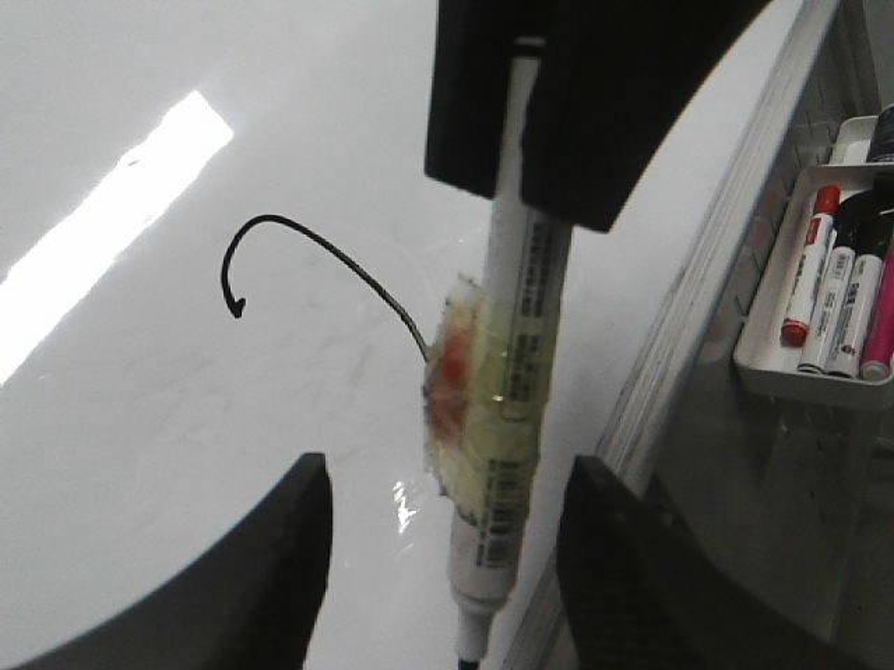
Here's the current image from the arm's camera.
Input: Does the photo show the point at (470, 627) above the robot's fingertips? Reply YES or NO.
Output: NO
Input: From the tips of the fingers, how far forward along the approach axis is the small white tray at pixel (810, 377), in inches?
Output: 10.5 in
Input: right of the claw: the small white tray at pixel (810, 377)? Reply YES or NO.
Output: YES
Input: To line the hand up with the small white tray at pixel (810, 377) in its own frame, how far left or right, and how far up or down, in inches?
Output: right by 8.6 in, down by 4.3 in
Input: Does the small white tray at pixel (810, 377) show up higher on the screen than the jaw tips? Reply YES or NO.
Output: YES
